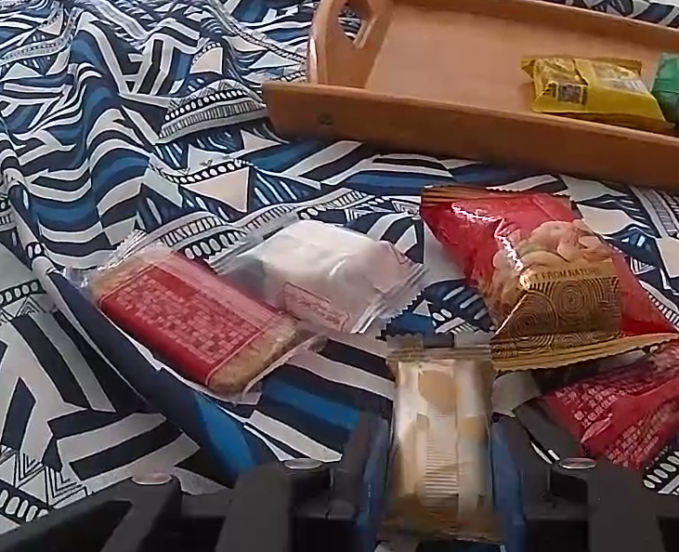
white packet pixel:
328,273
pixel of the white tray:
Not in view
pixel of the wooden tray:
411,118
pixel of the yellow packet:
587,85
